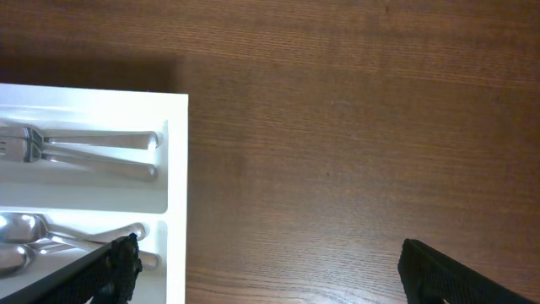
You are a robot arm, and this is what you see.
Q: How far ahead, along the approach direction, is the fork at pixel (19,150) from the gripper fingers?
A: 7.7in
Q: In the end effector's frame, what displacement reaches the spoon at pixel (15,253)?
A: 11.0in to the left / 6.2in down / 6.0in forward
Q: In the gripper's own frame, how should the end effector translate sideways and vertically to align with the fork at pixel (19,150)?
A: 10.7in to the left / 2.0in down
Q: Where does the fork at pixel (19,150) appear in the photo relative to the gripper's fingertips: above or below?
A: above
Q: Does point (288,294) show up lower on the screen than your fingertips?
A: yes
